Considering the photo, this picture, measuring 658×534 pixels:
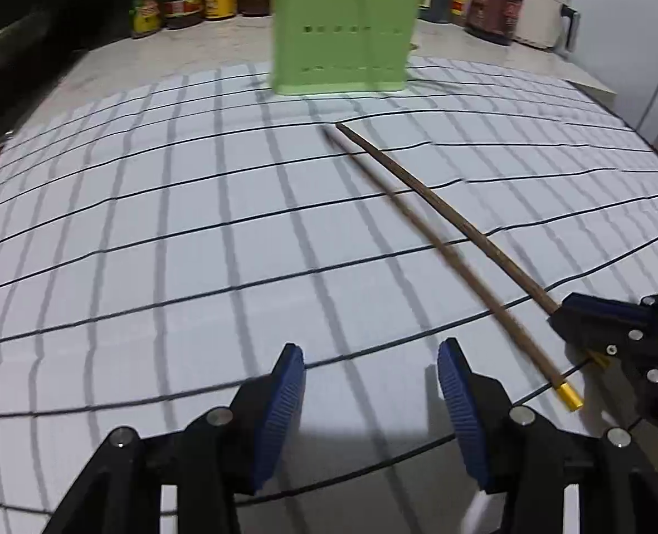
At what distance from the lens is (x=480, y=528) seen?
96 millimetres

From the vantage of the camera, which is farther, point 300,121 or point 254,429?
point 300,121

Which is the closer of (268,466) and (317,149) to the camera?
(268,466)

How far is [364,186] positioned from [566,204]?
0.532 feet

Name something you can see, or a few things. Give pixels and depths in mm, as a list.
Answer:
- black grid [158,239]: 181 mm

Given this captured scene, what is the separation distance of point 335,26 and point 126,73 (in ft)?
1.114

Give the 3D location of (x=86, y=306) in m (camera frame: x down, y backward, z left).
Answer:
(0.021, -0.150, 0.132)

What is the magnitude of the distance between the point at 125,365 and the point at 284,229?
0.110 metres

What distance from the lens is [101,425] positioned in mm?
114

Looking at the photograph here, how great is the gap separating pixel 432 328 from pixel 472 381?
63 mm

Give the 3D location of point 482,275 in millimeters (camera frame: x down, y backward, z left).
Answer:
(5, -172, -83)

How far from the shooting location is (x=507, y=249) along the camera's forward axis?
7.27 inches

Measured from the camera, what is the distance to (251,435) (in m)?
0.075

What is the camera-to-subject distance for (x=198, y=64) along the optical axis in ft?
1.224

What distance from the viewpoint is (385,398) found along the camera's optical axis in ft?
0.435

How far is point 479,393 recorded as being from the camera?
85 mm

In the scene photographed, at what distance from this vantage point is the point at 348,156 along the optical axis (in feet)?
0.769

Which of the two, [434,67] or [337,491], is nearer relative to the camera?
[337,491]
